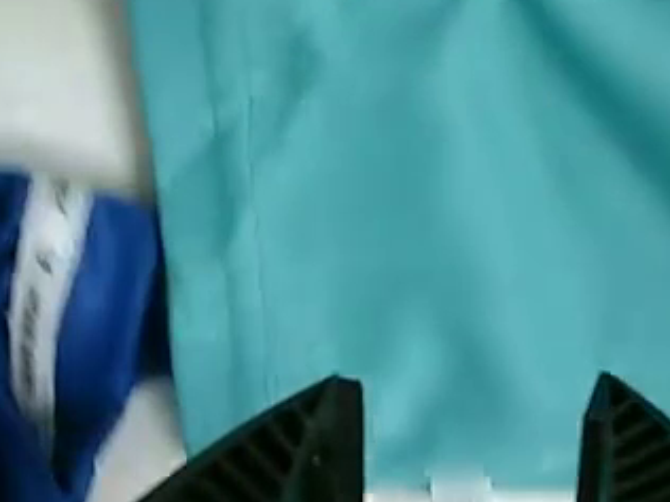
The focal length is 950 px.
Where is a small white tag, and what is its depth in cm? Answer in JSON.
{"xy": [56, 214], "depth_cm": 18.4}
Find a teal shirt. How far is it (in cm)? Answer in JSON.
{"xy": [531, 102], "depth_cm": 18.9}
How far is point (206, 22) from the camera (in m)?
0.178
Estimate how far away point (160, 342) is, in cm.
20.7
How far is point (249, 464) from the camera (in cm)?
11.4
